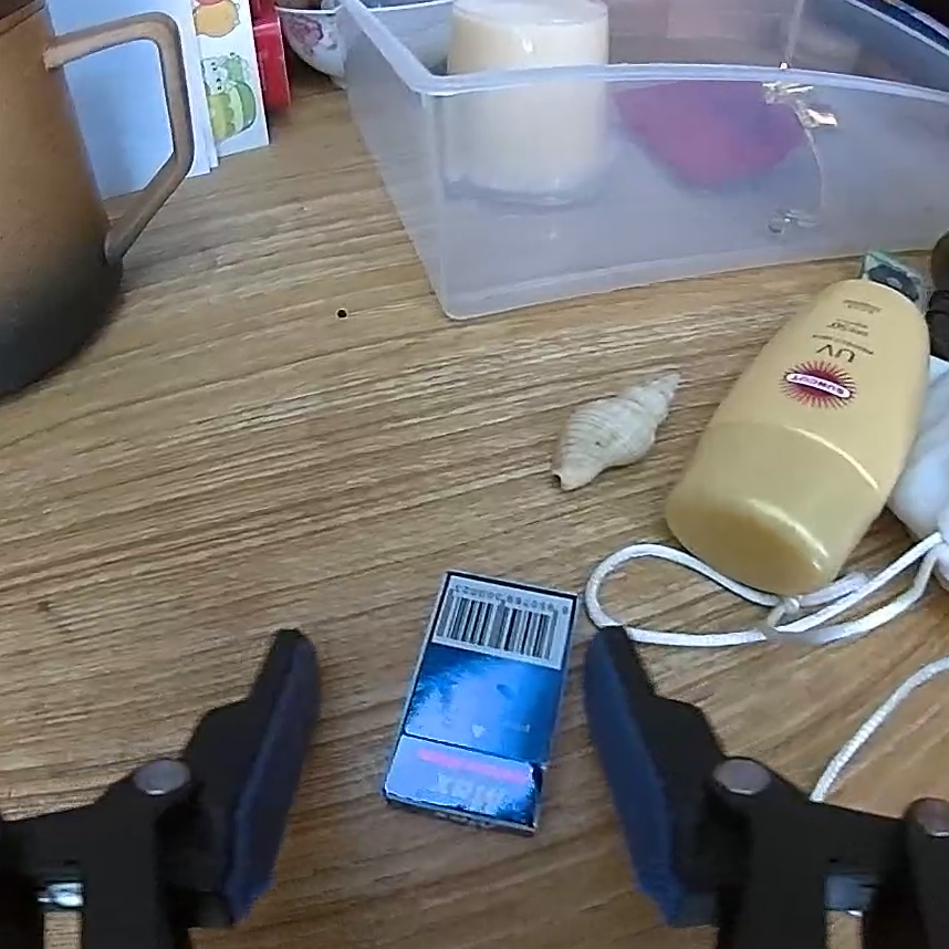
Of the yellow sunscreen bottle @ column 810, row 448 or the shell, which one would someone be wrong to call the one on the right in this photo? The shell
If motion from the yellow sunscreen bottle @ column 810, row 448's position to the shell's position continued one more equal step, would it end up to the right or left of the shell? Left
